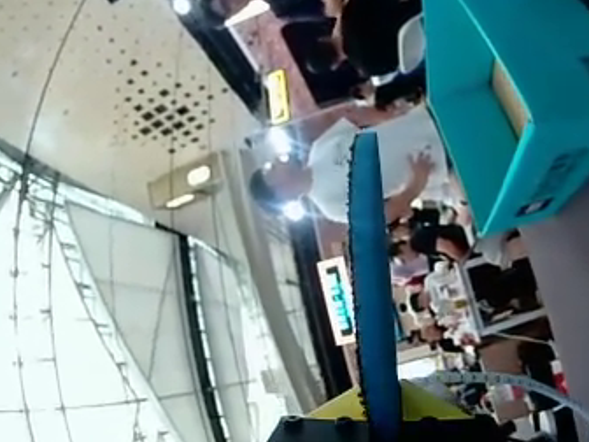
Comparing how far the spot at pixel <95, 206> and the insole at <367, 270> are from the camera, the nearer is the insole at <367, 270>.
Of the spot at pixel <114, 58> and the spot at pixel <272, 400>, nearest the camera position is the spot at pixel <114, 58>.
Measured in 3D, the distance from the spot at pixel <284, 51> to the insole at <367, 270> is 7.15 m.
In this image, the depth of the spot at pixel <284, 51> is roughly 6.48 m.
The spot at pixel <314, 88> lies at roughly 6.22 m from the camera.
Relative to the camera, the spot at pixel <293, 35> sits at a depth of 6.27 m.
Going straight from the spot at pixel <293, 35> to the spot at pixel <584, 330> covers 6.86 m.
